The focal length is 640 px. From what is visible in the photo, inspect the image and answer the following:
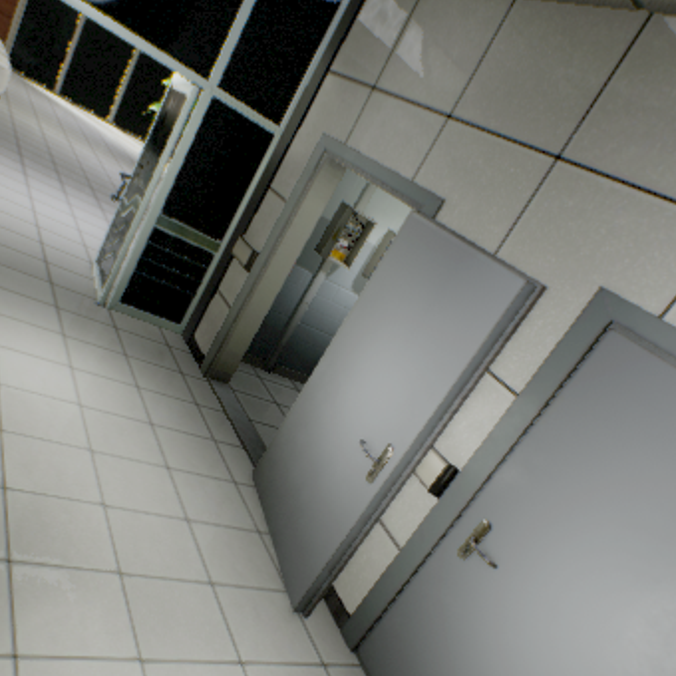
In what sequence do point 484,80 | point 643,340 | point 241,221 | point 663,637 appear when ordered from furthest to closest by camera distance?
1. point 241,221
2. point 484,80
3. point 643,340
4. point 663,637

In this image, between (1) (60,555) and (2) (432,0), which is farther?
(2) (432,0)

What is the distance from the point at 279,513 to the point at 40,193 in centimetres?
597

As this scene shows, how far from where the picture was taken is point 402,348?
3.40 m

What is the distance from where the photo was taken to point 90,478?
11.0ft

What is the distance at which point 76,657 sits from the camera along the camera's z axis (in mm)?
2271

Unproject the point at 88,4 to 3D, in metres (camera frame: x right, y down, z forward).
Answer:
(-1.76, -2.26, 4.82)

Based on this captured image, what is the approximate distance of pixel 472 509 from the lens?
9.74 feet

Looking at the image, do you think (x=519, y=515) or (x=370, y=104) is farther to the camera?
(x=370, y=104)

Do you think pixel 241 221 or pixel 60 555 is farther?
pixel 241 221

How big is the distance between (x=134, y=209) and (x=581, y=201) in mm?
3939

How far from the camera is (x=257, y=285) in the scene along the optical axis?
17.6 feet

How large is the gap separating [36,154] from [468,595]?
9.37 meters

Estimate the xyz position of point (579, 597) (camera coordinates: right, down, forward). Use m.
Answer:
(0.96, 1.04, 2.44)

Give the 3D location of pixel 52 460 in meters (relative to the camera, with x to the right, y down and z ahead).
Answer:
(-1.56, 0.68, 3.33)

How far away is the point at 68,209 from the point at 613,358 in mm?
7076

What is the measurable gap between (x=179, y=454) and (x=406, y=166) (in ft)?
7.77

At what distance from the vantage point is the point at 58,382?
4111 millimetres

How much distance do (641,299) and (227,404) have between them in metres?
3.37

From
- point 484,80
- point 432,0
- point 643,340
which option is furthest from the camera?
point 432,0

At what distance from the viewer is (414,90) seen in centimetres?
453

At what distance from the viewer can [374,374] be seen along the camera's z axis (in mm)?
3526

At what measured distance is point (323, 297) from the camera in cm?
657
